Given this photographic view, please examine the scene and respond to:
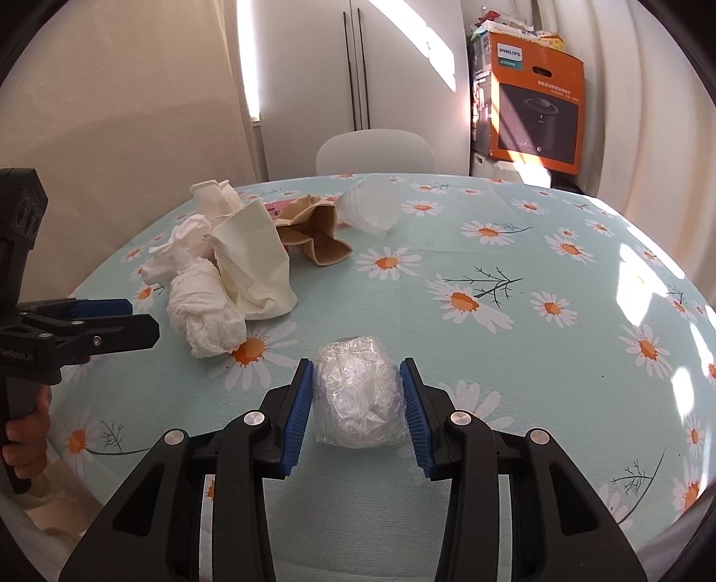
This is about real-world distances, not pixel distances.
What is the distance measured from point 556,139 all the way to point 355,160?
2.651ft

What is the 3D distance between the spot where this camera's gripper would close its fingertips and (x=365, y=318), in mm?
58

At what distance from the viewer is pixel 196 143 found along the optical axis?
544 millimetres

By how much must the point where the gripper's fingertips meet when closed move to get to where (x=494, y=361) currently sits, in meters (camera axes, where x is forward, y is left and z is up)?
(0.012, -0.081, 0.000)

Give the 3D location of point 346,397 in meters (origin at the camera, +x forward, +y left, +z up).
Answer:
(0.104, 0.002, -0.039)

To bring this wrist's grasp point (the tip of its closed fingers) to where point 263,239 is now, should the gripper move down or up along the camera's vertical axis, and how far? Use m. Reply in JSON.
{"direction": "up", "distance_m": 0.076}

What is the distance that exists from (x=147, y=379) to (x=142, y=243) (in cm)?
34.1

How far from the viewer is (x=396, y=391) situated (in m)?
0.104

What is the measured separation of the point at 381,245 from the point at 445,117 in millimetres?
1107

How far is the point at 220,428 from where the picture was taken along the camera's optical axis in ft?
0.397

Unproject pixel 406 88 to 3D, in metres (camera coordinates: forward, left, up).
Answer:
(0.914, -0.234, 0.907)

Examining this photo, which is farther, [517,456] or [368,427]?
[368,427]

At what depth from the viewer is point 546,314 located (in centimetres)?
16.4

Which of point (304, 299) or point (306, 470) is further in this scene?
point (304, 299)

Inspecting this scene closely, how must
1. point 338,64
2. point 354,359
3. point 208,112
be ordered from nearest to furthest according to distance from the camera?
point 354,359, point 208,112, point 338,64

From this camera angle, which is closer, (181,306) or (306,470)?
(306,470)

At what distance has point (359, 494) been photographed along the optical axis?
0.308 ft

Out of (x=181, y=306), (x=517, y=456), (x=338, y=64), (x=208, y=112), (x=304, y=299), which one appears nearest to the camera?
(x=517, y=456)

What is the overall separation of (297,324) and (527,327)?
157 millimetres

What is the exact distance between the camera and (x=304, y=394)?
0.326 feet

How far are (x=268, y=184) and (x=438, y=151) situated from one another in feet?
2.946

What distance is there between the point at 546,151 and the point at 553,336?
1051 mm

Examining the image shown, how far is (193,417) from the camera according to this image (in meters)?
0.126

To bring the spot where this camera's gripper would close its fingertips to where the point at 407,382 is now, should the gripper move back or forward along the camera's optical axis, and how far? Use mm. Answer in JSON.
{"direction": "back", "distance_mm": 26}

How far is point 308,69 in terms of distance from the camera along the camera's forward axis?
0.904m

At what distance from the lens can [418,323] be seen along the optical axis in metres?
0.173

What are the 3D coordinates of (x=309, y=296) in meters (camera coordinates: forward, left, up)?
(0.205, 0.032, 0.002)
